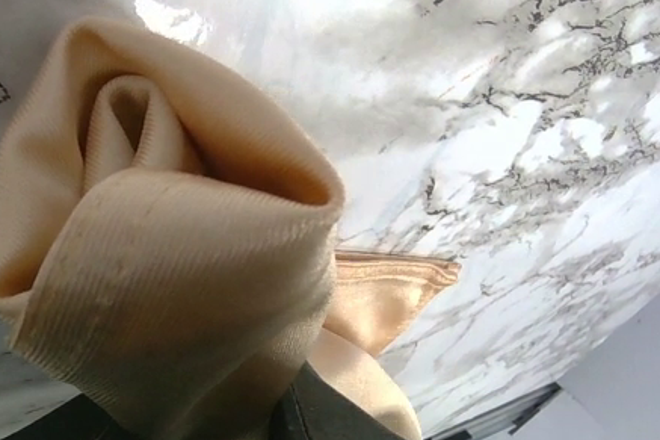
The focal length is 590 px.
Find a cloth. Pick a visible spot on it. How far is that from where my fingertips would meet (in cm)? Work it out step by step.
Where the fingertips would meet: at (218, 345), depth ~ 14.9 cm
Cloth: at (160, 269), depth ~ 7.5 cm
Ahead = object depth - fingertip depth = 7.5 - 14.9 = -7.4 cm
Right of the fingertips ~ -0.4 cm
Down from the fingertips ~ -1.9 cm
Distance = sqrt(ahead**2 + right**2 + down**2) = sqrt((-7.4)**2 + (-0.4)**2 + (-1.9)**2) = 7.7 cm
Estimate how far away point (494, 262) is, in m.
0.245
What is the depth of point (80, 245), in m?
0.073
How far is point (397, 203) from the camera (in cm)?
16.2
